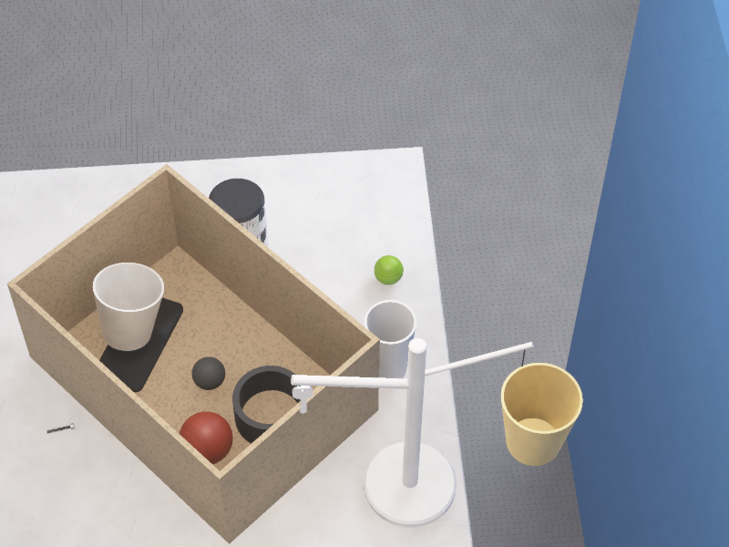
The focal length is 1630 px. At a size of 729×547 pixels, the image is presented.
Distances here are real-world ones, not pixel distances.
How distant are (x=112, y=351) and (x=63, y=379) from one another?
3.12 inches

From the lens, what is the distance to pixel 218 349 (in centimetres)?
213.1

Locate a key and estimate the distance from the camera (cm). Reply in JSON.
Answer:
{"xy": [302, 395], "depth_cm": 180.7}

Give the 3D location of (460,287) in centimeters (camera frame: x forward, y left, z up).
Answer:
(311.7, -18.4, -2.7)

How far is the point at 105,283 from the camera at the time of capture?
2.096 m

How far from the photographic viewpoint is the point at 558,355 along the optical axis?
303.2cm

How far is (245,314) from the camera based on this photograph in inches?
85.15

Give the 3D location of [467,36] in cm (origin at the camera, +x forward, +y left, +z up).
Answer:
(348.4, -22.1, 50.6)

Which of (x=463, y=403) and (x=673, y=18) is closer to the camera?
(x=673, y=18)

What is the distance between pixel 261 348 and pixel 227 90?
135.8 cm

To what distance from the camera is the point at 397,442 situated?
6.709 ft

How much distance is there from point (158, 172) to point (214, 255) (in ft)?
0.459

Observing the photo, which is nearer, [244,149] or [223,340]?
[223,340]

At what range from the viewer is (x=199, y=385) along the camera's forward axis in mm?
2074

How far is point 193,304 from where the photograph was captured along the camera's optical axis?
2172mm

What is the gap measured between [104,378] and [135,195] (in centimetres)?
26.4

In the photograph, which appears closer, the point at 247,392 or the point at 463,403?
the point at 247,392

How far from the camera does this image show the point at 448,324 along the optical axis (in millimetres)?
3070
